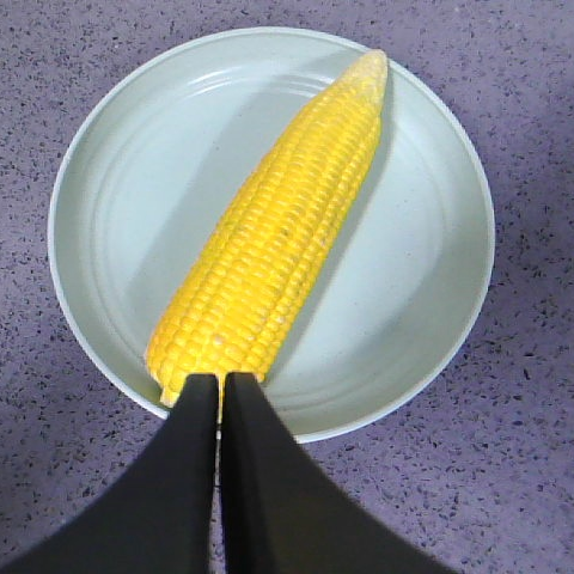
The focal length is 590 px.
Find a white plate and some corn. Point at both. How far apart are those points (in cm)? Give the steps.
White plate: pixel (154, 166), depth ≈ 28.9 cm
Corn: pixel (229, 317), depth ≈ 22.2 cm
Gap across the image ≈ 7.6 cm
Depth gap = 28.9 − 22.2 = 6.7 cm
Straight-line distance = √(gap across the image² + depth gap²) = √(7.6² + 6.7²) = 10.1 cm
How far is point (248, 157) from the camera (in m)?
0.289
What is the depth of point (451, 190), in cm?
26.9
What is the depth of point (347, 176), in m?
0.244
